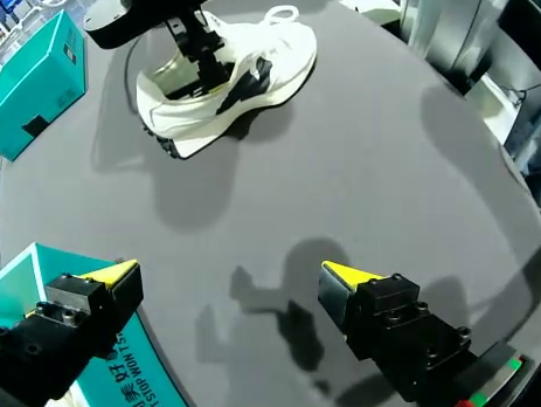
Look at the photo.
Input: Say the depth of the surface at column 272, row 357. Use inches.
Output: 9.5
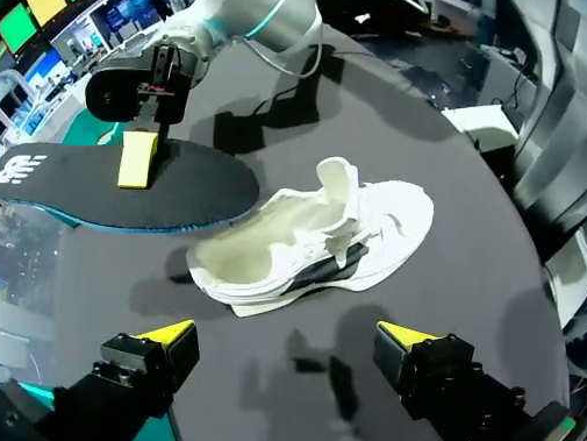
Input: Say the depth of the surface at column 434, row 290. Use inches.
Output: 10.4
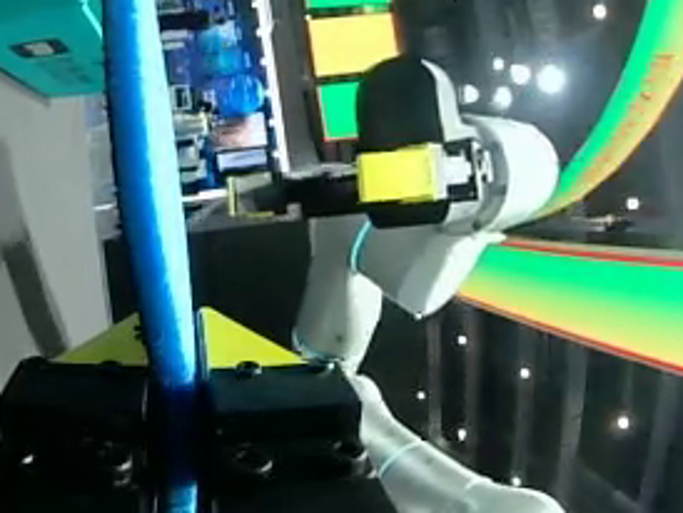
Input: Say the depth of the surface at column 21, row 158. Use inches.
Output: 21.5
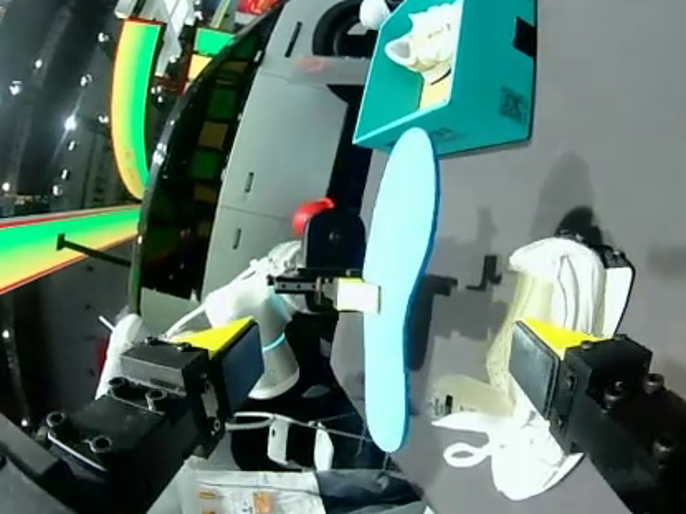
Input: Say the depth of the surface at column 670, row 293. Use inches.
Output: 8.2
